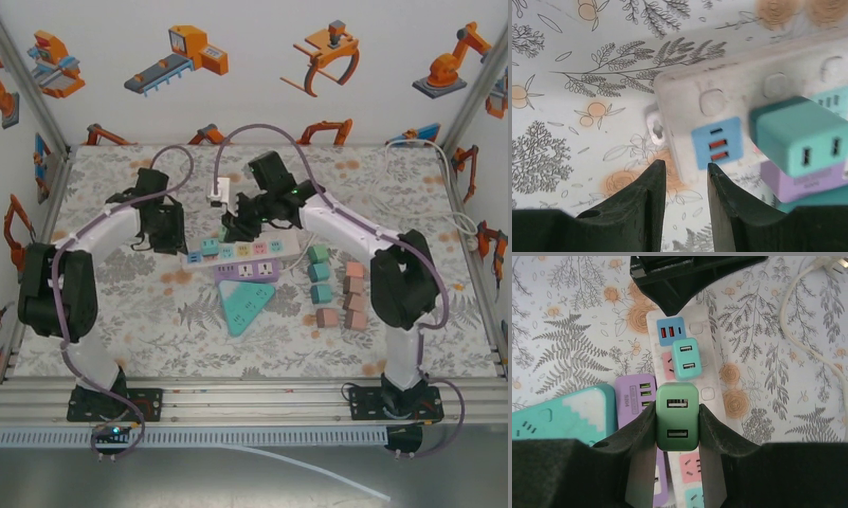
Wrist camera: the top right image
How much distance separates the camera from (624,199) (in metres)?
0.088

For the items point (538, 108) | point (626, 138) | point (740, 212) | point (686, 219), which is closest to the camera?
point (740, 212)

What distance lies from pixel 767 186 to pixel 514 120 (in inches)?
8.52

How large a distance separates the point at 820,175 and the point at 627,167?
0.523 feet

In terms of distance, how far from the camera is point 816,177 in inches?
8.24

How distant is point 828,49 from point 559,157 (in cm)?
19.5

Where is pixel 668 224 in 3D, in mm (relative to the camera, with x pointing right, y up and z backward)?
(-10, -93, -237)

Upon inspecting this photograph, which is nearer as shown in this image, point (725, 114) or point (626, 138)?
point (725, 114)

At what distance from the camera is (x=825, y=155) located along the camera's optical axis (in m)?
0.136

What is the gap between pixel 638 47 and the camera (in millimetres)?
163

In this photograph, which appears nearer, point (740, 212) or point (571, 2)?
point (740, 212)

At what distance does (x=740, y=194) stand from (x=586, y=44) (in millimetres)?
125

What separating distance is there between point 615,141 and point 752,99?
10.0 centimetres

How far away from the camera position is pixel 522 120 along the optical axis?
16.7cm

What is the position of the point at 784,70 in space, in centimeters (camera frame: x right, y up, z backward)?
(6.5, 3.4, -15.9)

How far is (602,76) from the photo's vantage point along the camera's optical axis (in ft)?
0.544

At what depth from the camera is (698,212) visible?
239 mm

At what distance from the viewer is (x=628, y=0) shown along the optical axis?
151 mm

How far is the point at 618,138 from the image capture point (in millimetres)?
187

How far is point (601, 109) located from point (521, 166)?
0.071 metres

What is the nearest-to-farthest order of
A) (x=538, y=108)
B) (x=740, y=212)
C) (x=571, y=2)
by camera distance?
(x=740, y=212) < (x=571, y=2) < (x=538, y=108)

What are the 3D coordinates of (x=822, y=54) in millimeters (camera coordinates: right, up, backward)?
(90, 45, -160)

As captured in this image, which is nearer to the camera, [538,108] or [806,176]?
[538,108]
